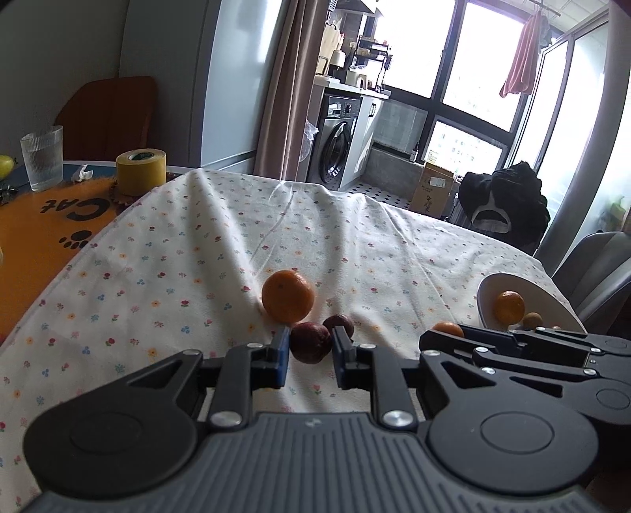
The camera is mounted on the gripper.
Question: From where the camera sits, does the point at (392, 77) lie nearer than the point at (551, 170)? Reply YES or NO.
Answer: NO

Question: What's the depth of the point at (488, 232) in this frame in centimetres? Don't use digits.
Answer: one hundred ten centimetres

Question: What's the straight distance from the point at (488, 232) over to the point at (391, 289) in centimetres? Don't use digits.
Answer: one hundred six centimetres

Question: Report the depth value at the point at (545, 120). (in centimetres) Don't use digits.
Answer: one hundred thirty-six centimetres

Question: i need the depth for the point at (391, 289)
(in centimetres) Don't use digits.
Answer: thirty-one centimetres

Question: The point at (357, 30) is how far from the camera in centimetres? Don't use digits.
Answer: two hundred seven centimetres

